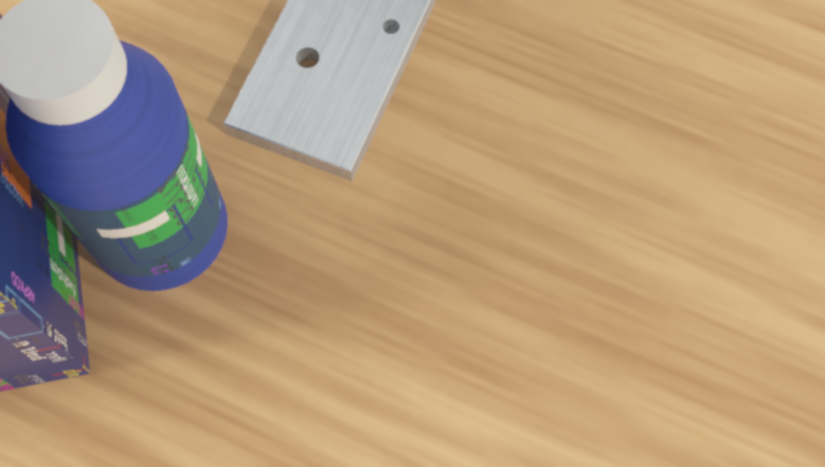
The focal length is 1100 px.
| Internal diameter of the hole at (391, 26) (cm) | 0.6cm |
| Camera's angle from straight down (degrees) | 21° |
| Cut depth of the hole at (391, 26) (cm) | 0.7cm |
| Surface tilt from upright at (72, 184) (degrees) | 24° |
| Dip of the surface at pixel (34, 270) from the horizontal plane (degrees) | 90° |
